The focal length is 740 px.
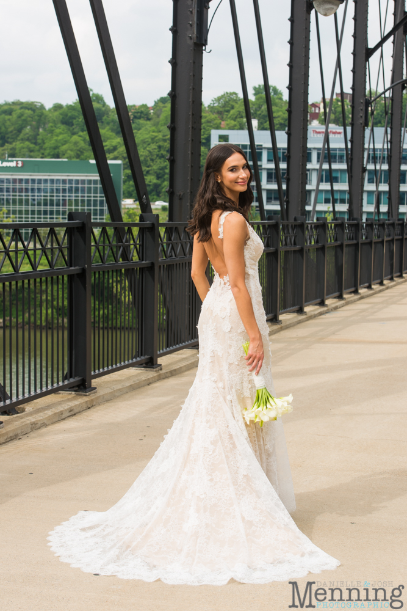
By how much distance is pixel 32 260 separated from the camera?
5227mm

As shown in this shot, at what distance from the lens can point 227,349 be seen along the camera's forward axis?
11.0 ft

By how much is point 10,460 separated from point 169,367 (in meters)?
2.95

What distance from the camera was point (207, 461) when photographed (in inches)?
127

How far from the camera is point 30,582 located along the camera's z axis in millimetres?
2895

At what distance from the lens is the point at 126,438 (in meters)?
5.02

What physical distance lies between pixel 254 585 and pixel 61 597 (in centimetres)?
75

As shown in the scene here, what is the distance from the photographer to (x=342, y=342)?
9602mm

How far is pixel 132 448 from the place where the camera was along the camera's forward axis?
480 centimetres

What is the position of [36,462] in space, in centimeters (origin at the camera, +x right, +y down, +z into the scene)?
(-102, 95, 447)

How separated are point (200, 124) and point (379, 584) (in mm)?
6372

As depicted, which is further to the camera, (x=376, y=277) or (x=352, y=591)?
(x=376, y=277)

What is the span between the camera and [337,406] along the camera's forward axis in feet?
19.9

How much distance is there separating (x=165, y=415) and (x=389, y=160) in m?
20.7

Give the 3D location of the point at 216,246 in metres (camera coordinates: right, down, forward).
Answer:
(0.06, -0.27, 3.33)

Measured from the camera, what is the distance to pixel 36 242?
5223mm

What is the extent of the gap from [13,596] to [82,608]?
0.96 feet

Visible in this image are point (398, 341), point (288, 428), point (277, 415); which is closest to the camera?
point (277, 415)

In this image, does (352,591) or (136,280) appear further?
(136,280)

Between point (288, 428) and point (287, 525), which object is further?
point (288, 428)

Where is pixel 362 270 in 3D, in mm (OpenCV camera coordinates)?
(3787, -834, 17484)

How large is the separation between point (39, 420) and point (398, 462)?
8.08ft

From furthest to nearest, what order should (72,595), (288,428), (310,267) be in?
(310,267), (288,428), (72,595)
